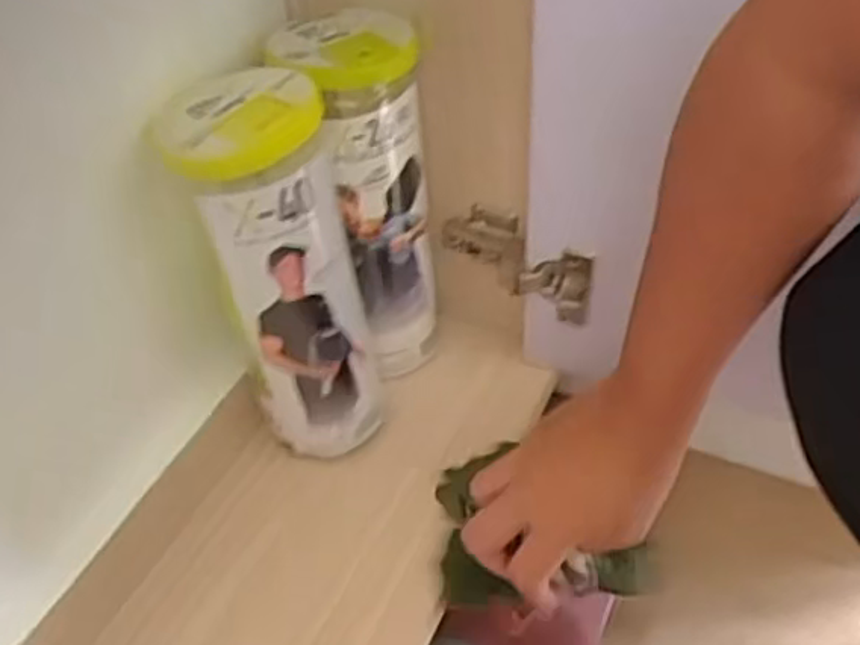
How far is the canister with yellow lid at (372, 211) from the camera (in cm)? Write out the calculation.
Edge pixels: (294, 21), (422, 364)
Real size ≈ 22.6 cm
Size in the image = √((422 − 294)² + (364 − 21)²) = 366 px
Focal length ≈ 900 px
Depth = focal length × real size ÷ size in the image = 900 × 22.6 ÷ 366 = 55.6 cm
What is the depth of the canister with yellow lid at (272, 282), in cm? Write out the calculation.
Edge pixels: (215, 77), (364, 443)
Real size ≈ 22.4 cm
Size in the image = √((364 − 215)² + (443 − 77)²) = 395 px
Depth = focal length × real size ÷ size in the image = 900 × 22.4 ÷ 395 = 51.0 cm
